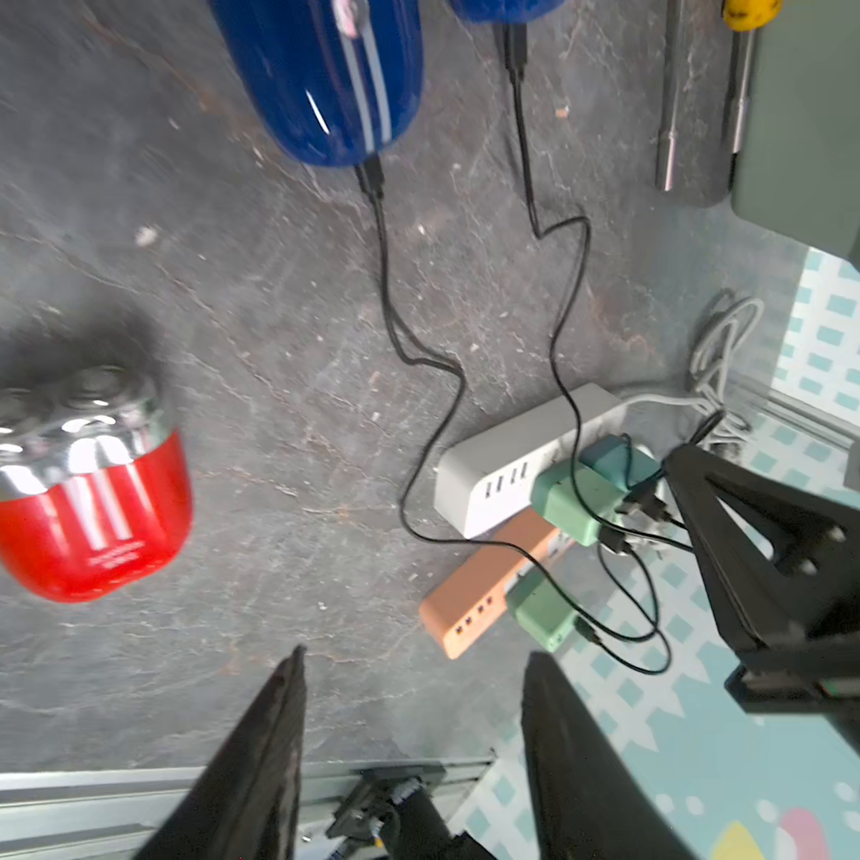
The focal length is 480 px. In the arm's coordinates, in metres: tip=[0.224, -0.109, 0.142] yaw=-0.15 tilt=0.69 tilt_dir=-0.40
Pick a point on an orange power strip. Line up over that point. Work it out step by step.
Orange power strip: pixel (467, 604)
Where the gripper would land: (191, 391)
Error right in the image ≈ 0.137 m
Error up in the image ≈ -0.219 m
Image right, in the arm's axes = (cos(yaw), sin(yaw)) = (cos(-0.15), sin(-0.15)) = (0.989, -0.149)
Image up, in the arm's axes = (-sin(yaw), cos(yaw)) = (0.149, 0.989)
Move = error right × image right + error up × image up = 0.137 × (0.989, -0.149) + (-0.219) × (0.149, 0.989) = (0.103, -0.237) m
Goal = tip + move = (0.224, -0.109) + (0.103, -0.237) = (0.327, -0.346) m
Distance to move = √(0.103² + (-0.237)²) = 0.258 m
Lined up to begin with (within 0.02 m)? 0.258 ≥ 0.02, so no
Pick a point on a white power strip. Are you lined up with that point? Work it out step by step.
White power strip: pixel (491, 467)
Where the gripper would land: (191, 391)
Error right in the image ≈ 0.142 m
Error up in the image ≈ -0.093 m
Image right, in the arm's axes = (cos(yaw), sin(yaw)) = (cos(-0.15), sin(-0.15)) = (0.989, -0.149)
Image up, in the arm's axes = (-sin(yaw), cos(yaw)) = (0.149, 0.989)
Move = error right × image right + error up × image up = 0.142 × (0.989, -0.149) + (-0.093) × (0.149, 0.989) = (0.127, -0.113) m
Goal = tip + move = (0.224, -0.109) + (0.127, -0.113) = (0.351, -0.222) m
Distance to move = √(0.127² + (-0.113)²) = 0.170 m
Lined up (within 0.02 m)? 0.170 ≥ 0.02, so no
